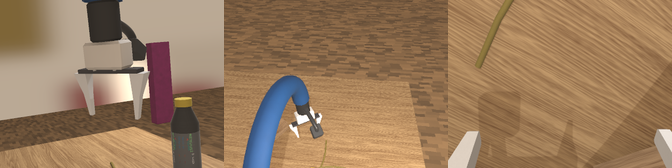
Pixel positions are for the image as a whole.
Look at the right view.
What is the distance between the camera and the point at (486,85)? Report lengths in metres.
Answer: The depth is 0.252 metres.
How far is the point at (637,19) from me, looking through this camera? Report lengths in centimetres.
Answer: 22.1 centimetres, roughly.
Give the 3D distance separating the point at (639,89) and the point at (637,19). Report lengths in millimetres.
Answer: Just about 74 millimetres.
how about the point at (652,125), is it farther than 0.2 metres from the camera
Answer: Yes.
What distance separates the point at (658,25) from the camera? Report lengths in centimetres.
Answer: It's 22.4 centimetres away.
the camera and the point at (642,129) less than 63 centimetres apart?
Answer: Yes.
